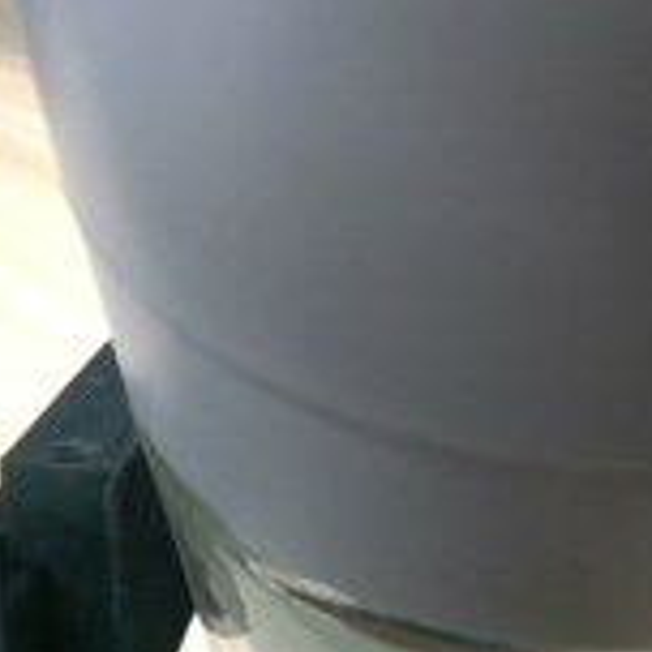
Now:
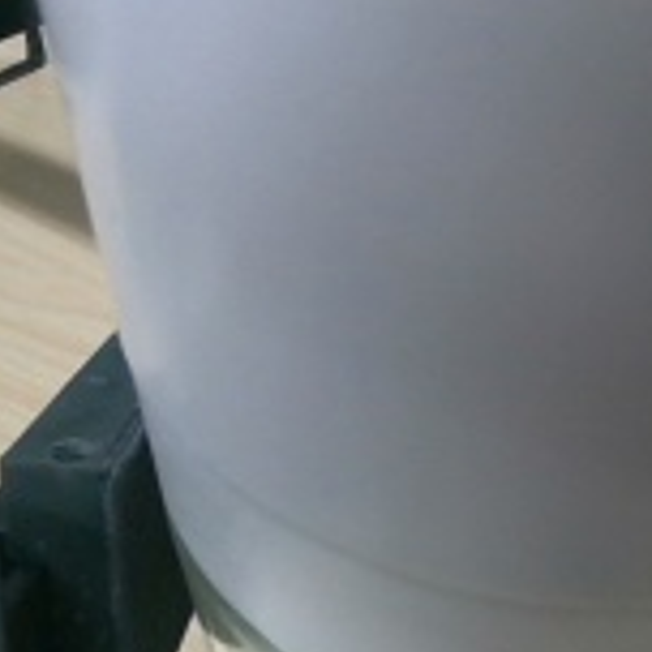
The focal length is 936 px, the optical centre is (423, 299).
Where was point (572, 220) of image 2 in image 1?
out of view
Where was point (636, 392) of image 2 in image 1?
out of view
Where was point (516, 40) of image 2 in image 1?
out of view
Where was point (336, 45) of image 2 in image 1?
out of view
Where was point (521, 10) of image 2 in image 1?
out of view
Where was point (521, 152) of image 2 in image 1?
out of view
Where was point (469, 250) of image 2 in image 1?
out of view
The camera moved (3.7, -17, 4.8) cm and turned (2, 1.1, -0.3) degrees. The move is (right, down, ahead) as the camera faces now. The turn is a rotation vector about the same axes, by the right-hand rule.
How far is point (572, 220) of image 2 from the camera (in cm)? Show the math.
Same point in image 1: out of view, so can't triangulate
Depth by eye ≈ 4.1 cm
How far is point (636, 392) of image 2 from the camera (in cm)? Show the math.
Same point in image 1: out of view, so can't triangulate
Depth by eye ≈ 4.7 cm
